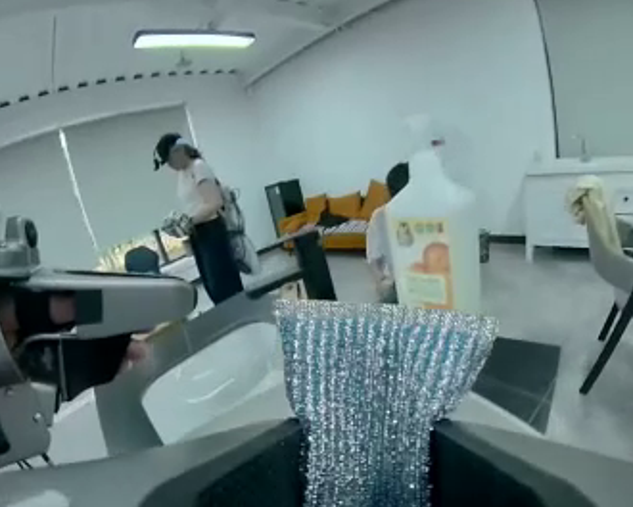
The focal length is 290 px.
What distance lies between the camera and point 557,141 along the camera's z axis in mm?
1924

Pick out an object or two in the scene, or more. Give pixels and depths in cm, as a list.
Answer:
- scrubber (369, 458): 9.2 cm

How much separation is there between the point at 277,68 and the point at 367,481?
4.468 meters

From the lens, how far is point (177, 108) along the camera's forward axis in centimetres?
368.6

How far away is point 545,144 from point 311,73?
9.075 ft

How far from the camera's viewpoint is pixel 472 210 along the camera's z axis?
0.274 meters

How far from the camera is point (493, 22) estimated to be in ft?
6.170

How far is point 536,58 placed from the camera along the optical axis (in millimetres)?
1777

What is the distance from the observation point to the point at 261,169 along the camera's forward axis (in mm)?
4411

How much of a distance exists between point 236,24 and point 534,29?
9.251 ft

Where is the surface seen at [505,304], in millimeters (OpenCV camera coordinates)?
(1245, 327, 1634)

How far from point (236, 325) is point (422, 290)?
1.611 ft

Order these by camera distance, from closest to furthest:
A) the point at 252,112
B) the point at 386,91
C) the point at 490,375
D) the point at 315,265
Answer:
the point at 490,375 → the point at 315,265 → the point at 386,91 → the point at 252,112

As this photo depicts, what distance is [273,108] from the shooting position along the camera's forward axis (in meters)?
3.975

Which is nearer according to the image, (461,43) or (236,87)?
(461,43)

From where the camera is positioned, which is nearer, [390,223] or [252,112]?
[390,223]

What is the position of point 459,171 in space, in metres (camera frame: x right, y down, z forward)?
(1.386, -0.836, 2.592)

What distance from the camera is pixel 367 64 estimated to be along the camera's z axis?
2840 millimetres
